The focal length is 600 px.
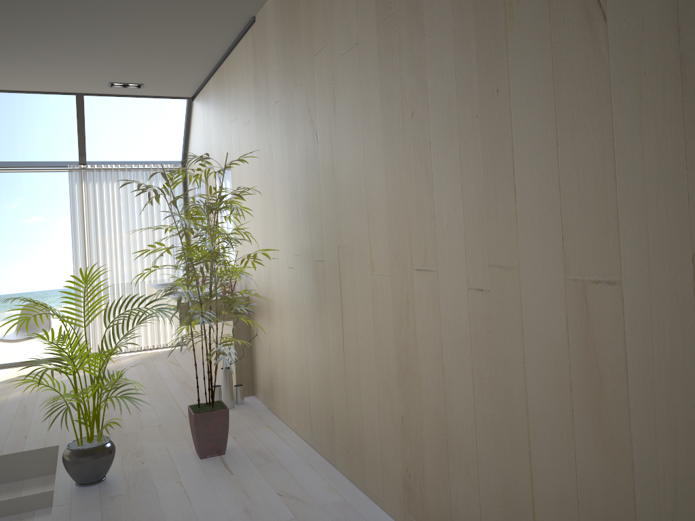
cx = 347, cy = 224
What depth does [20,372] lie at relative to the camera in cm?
602

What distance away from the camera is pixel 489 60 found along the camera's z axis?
1.84 metres

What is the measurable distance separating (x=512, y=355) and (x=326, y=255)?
149 centimetres

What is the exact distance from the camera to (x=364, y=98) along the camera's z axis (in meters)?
2.65

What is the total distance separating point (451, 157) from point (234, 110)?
3101mm

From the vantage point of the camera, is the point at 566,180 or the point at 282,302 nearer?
the point at 566,180

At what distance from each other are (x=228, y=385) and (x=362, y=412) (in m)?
1.79

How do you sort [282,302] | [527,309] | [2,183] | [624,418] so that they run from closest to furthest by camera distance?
[624,418], [527,309], [282,302], [2,183]

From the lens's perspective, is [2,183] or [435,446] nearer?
[435,446]

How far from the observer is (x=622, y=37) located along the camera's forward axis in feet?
4.59

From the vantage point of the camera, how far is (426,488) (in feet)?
7.60

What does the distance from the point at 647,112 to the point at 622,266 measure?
1.18 feet

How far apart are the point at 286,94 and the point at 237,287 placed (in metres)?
1.98

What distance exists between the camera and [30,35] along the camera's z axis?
14.1 feet

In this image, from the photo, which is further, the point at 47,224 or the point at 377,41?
the point at 47,224

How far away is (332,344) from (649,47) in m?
2.20

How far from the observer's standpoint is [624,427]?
56.8 inches

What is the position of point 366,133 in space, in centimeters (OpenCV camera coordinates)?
(8, -40, 265)

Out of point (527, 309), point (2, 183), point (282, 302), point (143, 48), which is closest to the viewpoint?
point (527, 309)

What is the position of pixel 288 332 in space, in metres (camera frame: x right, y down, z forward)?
(-0.37, 0.68, 3.79)

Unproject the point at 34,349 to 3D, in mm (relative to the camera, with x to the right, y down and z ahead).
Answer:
(-8041, 3224, 15457)

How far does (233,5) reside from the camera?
12.9 ft

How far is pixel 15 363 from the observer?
6.28 metres
